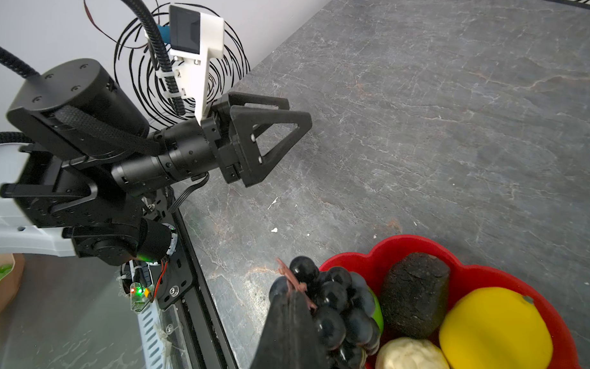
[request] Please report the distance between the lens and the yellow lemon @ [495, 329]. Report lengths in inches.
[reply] 7 in, roughly.
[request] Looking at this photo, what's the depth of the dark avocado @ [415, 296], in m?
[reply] Maybe 0.21 m.
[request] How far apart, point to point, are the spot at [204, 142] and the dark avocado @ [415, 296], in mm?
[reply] The distance is about 246 mm.
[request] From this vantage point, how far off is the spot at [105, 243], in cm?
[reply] Approximately 27 cm.
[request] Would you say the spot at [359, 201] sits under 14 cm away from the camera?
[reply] no
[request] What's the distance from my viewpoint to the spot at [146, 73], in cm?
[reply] Around 48 cm.
